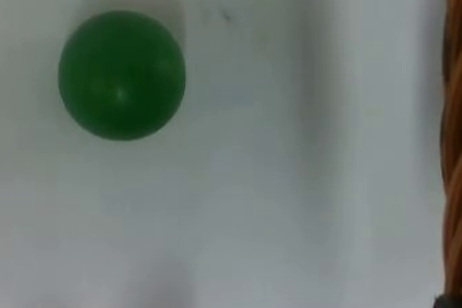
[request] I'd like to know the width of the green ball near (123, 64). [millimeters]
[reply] About 42 mm
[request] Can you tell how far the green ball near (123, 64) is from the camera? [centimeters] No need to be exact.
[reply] About 27 cm
